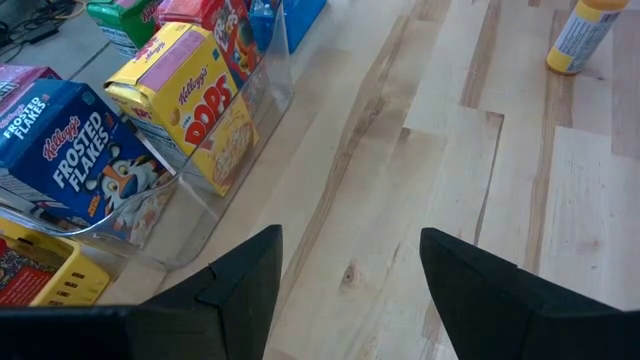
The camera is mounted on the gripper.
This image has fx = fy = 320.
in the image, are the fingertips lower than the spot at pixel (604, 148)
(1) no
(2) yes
2

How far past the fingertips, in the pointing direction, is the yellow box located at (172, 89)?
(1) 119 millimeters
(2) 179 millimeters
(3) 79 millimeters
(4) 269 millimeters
1

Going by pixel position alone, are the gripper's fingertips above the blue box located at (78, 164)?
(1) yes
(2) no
2

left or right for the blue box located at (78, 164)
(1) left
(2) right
1

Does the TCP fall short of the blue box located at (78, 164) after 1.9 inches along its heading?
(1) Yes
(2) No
1

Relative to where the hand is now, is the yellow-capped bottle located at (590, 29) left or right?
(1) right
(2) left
1

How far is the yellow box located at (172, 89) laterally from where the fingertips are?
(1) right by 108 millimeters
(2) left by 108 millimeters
2

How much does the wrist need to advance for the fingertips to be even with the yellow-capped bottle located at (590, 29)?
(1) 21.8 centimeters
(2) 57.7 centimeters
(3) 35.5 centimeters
1

